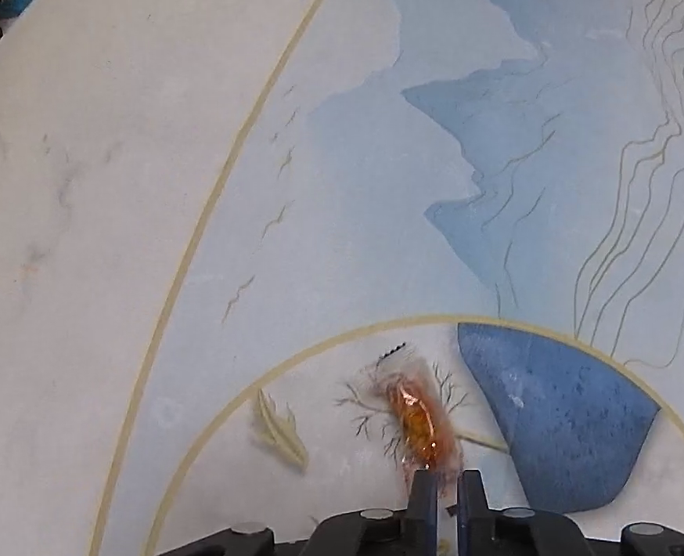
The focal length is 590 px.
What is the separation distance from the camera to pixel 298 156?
0.26 m

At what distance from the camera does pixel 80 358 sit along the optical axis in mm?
224

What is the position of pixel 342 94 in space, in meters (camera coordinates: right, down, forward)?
(-0.002, -0.089, 0.275)

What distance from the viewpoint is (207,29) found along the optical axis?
293 millimetres

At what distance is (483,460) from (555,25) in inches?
9.63

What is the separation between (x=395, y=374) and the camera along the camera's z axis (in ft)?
0.73

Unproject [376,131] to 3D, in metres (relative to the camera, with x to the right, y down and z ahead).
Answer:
(0.014, -0.068, 0.266)

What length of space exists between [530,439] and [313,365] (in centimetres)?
8.9

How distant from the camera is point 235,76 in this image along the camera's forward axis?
279 millimetres

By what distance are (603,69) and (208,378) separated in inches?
10.12

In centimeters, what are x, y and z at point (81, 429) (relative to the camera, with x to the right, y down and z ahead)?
(-10.6, 5.6, 21.3)

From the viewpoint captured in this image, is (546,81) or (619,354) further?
(546,81)

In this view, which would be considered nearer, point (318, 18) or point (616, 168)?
point (616, 168)

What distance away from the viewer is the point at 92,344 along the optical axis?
0.23 m

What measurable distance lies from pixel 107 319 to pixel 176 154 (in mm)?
81

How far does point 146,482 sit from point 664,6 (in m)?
0.40

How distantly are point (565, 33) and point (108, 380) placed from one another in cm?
29.3

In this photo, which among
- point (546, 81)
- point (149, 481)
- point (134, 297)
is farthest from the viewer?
point (546, 81)

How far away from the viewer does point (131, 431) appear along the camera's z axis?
0.700 ft

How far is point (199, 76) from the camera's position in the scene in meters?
0.28

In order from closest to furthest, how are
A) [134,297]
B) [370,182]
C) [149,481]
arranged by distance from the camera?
[149,481], [134,297], [370,182]

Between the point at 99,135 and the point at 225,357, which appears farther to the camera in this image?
the point at 99,135

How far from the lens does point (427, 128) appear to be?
267mm
